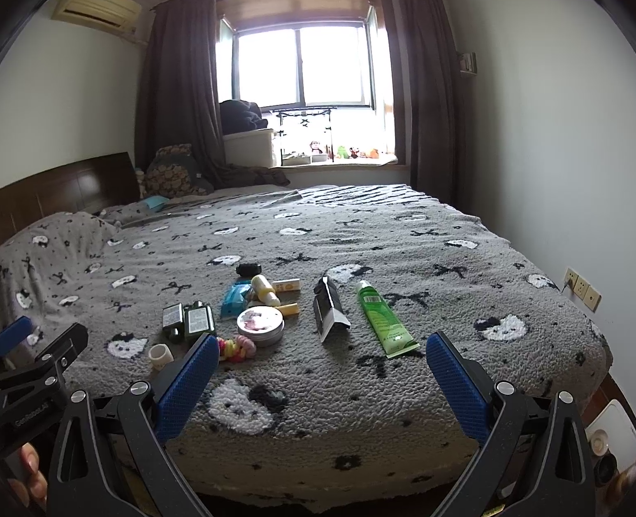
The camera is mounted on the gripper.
Input: I want to know how far point <285, 309> is from point <240, 212>. Measure in cm. Number only.
Output: 75.7
Input: I want to know how far point <449, 167> is from point <174, 210>. Measure in cm. Number only.
Output: 183.2
Input: I want to know how far point <321, 221> is from point <307, 353>. Measure in cm. Number only.
Output: 56.5
